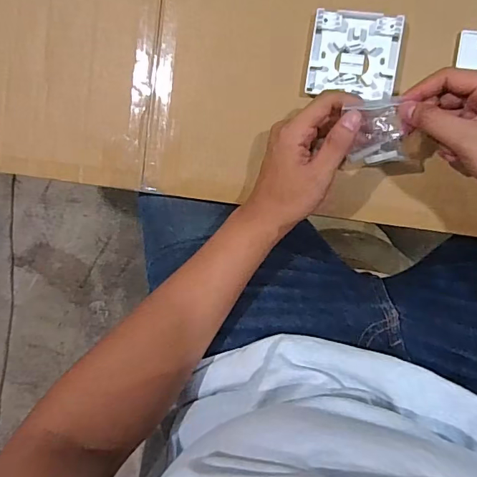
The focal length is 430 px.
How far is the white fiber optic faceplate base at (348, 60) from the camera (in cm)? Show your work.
Opposite edges: (309, 51), (399, 61)
Actual span ≈ 9.2 cm
Apparent span = √((399 − 309)² + (61 − 51)²) = 91 px
Depth = focal length × actual span ÷ apparent span = 430 × 9.2 ÷ 91 = 43.5 cm
